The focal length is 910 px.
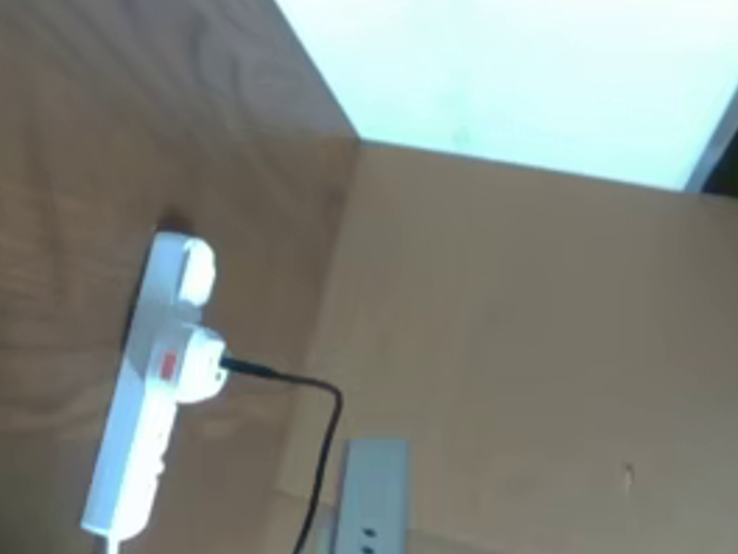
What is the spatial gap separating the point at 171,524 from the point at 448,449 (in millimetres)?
342

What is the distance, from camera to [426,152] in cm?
105.7

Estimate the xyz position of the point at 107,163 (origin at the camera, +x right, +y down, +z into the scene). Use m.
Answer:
(-0.156, -0.067, 0.537)

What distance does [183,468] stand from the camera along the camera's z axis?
744 mm

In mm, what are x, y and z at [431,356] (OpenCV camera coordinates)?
(68, 88, 1003)

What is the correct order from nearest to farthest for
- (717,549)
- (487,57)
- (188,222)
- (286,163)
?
(188,222), (487,57), (286,163), (717,549)

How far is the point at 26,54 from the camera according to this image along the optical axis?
442mm

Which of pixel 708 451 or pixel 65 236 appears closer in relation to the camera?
pixel 65 236

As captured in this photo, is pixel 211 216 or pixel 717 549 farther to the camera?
pixel 717 549

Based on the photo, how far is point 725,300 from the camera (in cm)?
94.3

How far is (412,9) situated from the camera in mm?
696

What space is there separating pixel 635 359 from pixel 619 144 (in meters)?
0.228

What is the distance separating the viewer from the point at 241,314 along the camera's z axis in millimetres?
810

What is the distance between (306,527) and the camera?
3.257ft

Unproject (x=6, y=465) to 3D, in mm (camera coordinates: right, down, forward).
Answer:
(-203, 106, 493)

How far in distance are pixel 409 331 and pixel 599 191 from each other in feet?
0.838

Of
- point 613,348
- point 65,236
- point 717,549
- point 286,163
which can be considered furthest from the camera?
point 613,348

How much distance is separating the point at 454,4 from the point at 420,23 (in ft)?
0.173

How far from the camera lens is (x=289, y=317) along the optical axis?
95.4cm

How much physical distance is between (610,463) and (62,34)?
697 mm

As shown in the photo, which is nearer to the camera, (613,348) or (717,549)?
(717,549)

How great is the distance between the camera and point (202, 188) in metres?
0.675

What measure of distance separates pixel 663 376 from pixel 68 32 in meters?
0.695
